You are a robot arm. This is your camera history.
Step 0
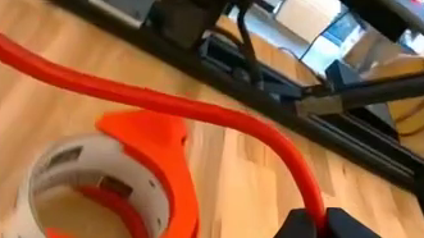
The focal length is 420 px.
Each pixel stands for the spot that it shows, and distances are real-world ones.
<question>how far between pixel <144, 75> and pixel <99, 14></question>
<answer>6.9 centimeters</answer>
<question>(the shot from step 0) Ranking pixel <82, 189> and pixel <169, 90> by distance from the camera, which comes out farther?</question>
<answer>pixel <169, 90></answer>
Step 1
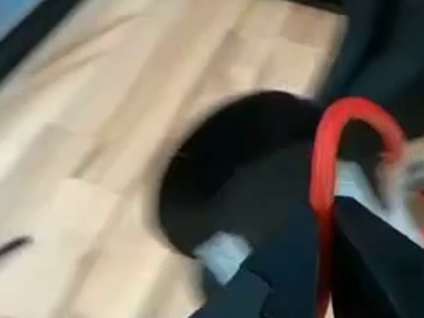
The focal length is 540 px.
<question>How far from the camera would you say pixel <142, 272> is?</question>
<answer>34.4 centimeters</answer>
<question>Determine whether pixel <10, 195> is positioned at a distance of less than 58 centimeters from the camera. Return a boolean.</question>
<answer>true</answer>
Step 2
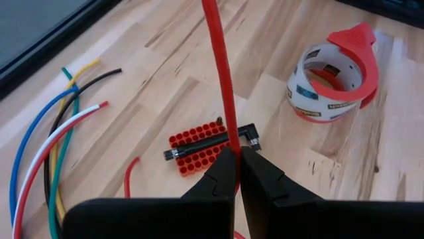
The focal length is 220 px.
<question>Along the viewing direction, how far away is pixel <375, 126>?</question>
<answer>27.0 centimeters</answer>
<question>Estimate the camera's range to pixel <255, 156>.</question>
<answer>9.1 centimeters</answer>
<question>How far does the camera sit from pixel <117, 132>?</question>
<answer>25.5 centimeters</answer>
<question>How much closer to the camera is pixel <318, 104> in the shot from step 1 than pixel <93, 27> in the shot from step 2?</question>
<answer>14.5 centimeters</answer>
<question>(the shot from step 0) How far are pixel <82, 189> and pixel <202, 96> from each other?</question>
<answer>18.0 centimeters</answer>
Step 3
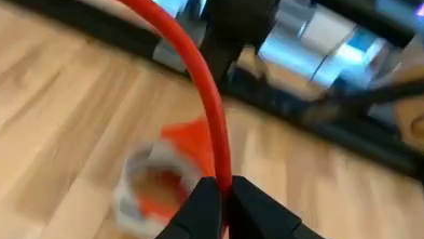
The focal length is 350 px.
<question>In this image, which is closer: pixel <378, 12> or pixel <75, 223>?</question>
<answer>pixel <75, 223></answer>
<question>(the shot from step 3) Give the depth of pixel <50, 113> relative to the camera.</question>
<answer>35.8 centimeters</answer>
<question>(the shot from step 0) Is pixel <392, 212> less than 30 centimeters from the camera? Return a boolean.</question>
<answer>false</answer>
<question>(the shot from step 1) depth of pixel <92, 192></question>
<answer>38.1 centimeters</answer>
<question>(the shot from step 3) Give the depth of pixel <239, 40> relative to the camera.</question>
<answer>45.8 centimeters</answer>
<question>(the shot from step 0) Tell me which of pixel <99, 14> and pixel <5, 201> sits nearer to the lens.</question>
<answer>pixel <5, 201></answer>
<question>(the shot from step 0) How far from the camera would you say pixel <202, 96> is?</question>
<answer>41.6 centimeters</answer>
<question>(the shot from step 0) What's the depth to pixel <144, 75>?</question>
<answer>39.3 centimeters</answer>
